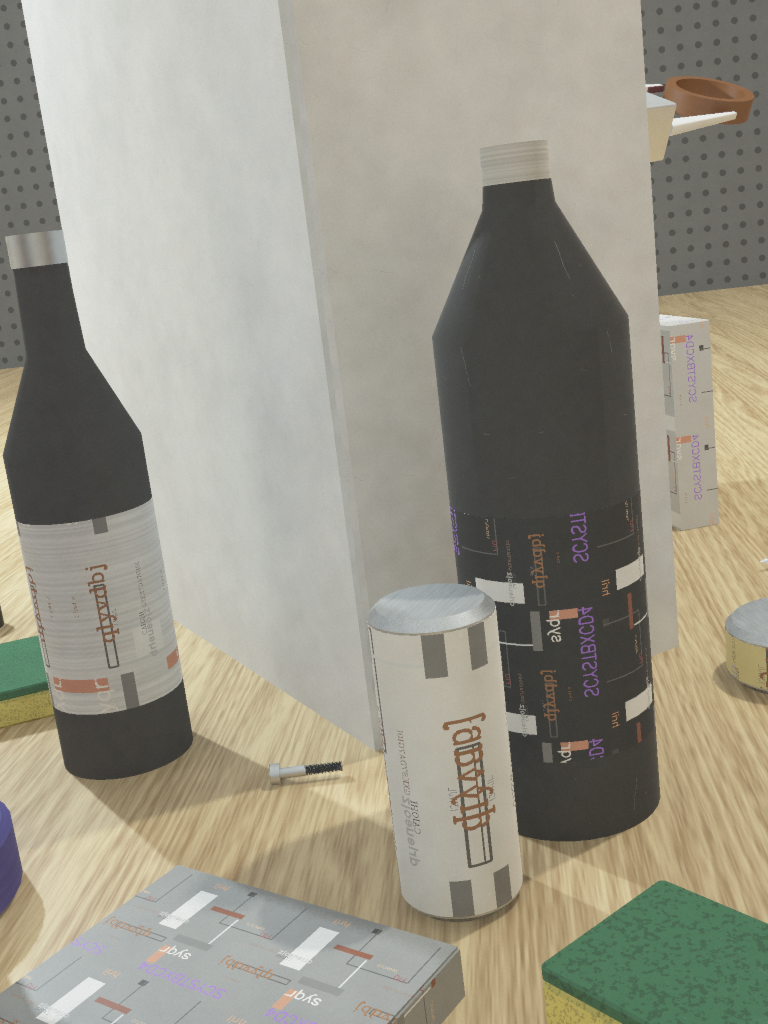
1. Ranking the bottle at (551, 502) and point (650, 492) by distance from the camera, which comes out farther?
point (650, 492)
2. What distance separates the bottle at (551, 502) from the bolt at (300, 771)?
22 cm
3. Point (430, 374) — depth?
63 cm
4. i need the depth for the can at (446, 749)
47 cm
